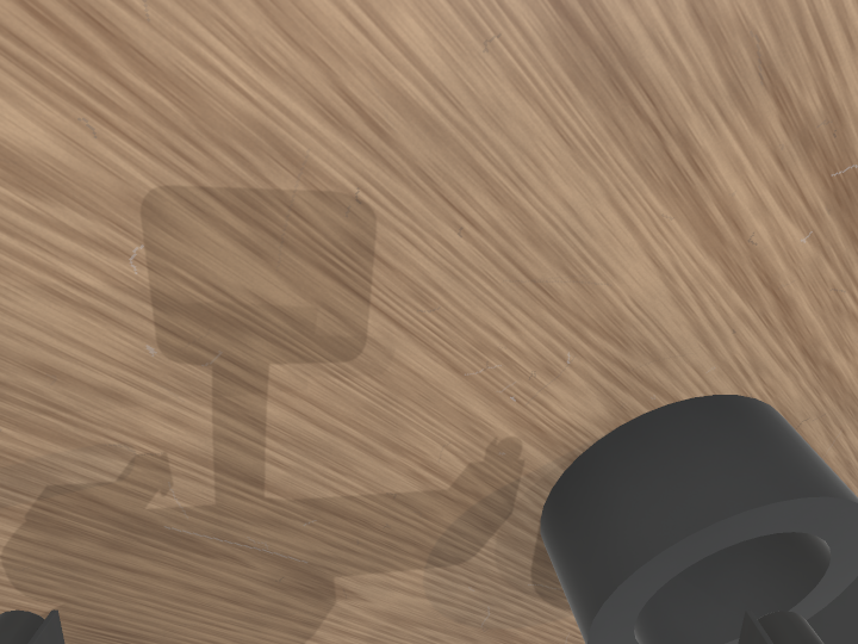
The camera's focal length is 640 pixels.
Could you tell me the side and height adjustment to line the gripper up with the spot at (17, 20) in inches? Format: JSON Count right and down as positive.
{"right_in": -2.9, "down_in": -3.7}

What distance lies between the roll of tape at (691, 511) and the tips of the gripper in inches? Format: JSON
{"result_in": 5.4}

Estimate how far from the lens the spot at (355, 637) is. Give it in inches. Format: JSON
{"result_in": 11.2}

how far is the spot at (744, 489) in front of gripper along the direction its pointing
Give it in inches. Format: JSON
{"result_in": 3.8}

find the forward offset of the spot at (17, 20) from the fingertips along the gripper's axis
Give it in inches. Format: JSON
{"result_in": 2.3}

left or right of the jaws: the spot at (744, 489)
Format: JSON
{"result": "right"}

Find the left/right offset of the spot at (355, 637) relative to the tips of the gripper. Give it in inches. Format: JSON Use signs: + is right.
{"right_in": -1.0}

